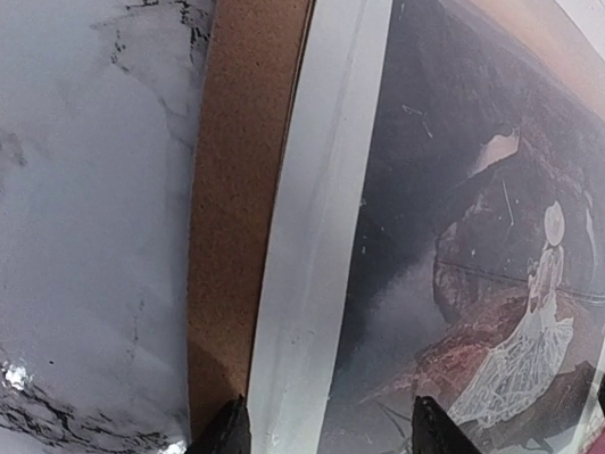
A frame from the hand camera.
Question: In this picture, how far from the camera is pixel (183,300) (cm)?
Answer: 9.3

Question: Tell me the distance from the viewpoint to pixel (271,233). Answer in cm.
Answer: 10.0

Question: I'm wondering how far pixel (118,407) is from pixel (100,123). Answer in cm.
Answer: 7.2

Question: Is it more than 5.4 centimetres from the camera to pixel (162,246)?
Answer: Yes.

